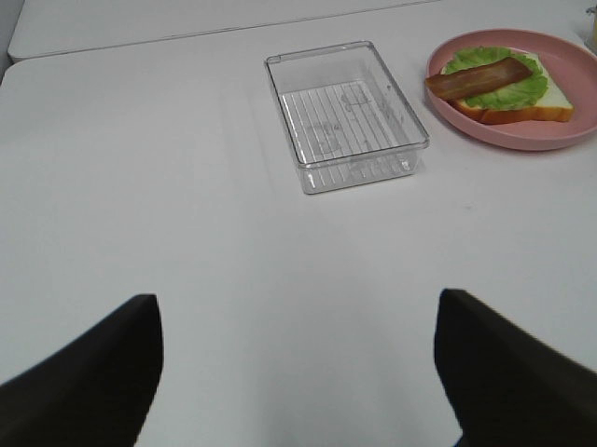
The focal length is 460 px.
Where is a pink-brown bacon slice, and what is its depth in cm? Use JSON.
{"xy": [461, 84], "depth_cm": 52.7}
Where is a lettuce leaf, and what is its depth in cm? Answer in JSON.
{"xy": [519, 95], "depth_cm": 51.9}
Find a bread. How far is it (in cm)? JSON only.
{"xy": [552, 107], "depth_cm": 51.2}
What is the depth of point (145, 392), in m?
0.11
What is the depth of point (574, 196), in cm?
46.0
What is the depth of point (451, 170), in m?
0.49
